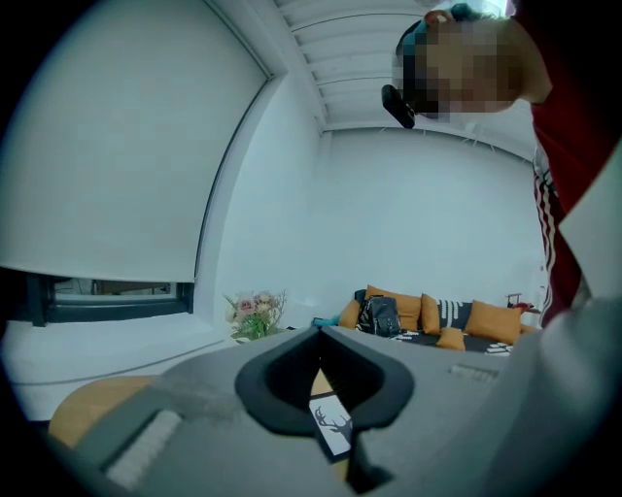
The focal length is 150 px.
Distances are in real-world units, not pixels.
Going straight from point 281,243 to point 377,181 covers 4 feet.
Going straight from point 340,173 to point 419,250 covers 4 feet.
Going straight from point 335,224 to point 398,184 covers 3 feet.
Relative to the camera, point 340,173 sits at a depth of 5 feet.
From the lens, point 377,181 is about 5 feet away.
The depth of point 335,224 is 5 feet.
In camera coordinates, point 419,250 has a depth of 4 feet.
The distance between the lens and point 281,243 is 4 feet.
